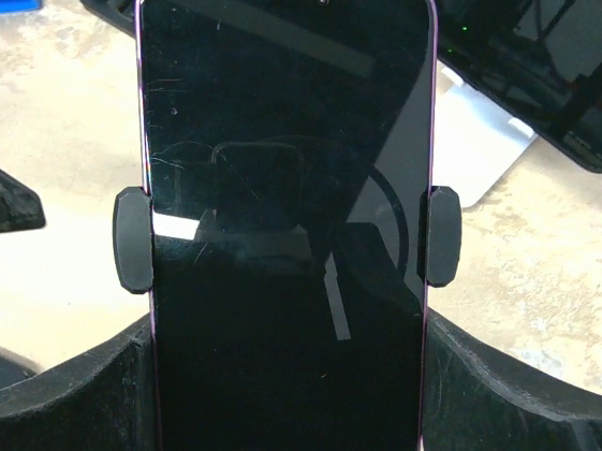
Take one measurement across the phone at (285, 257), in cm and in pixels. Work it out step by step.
True size ≈ 6.6 cm
Opposite edges: (152, 257), (422, 257)
Size in the image = 422 - 152 = 270 px
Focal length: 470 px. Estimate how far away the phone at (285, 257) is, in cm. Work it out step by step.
Depth = focal length * true size / size in the image = 470 * 6.6 / 270 = 11.5 cm
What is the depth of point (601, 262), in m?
0.29
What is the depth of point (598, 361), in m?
0.28
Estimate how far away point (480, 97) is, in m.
0.32
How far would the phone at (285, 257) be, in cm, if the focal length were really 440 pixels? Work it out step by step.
Depth = focal length * true size / size in the image = 440 * 6.6 / 270 = 10.8 cm
